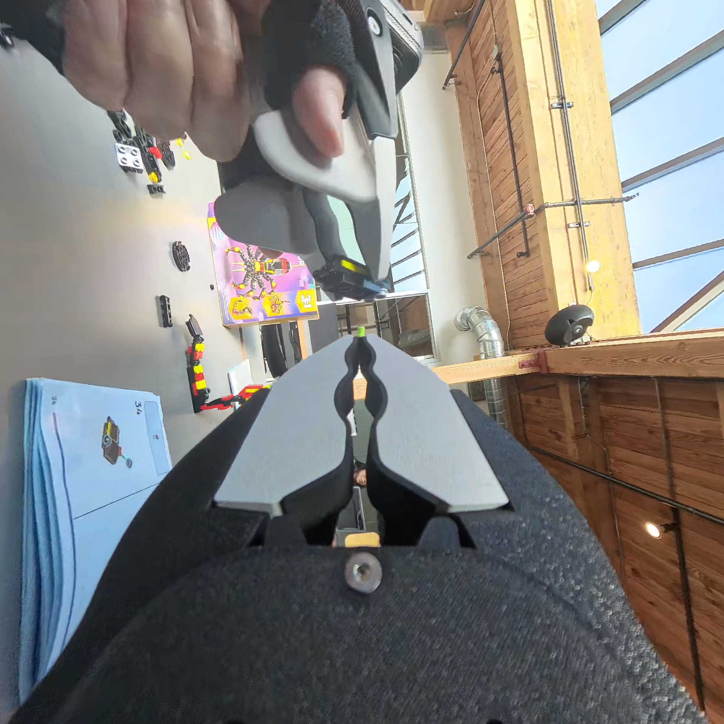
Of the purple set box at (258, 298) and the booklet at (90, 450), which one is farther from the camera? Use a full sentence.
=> Of the booklet at (90, 450) and the purple set box at (258, 298), the camera is farther from the purple set box.
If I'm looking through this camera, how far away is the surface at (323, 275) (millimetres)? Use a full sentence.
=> The range from the camera to the surface at (323, 275) is 142mm.
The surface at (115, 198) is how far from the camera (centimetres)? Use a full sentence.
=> The surface at (115, 198) has a depth from the camera of 23.2cm.
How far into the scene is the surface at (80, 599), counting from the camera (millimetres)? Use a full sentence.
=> In this image, the depth of the surface at (80, 599) is roughly 140mm.
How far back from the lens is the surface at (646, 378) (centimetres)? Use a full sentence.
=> The distance between the lens and the surface at (646, 378) is 252.2cm.
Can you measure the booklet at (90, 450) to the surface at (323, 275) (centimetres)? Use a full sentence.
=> The distance separating the booklet at (90, 450) and the surface at (323, 275) is roughly 15.7cm.
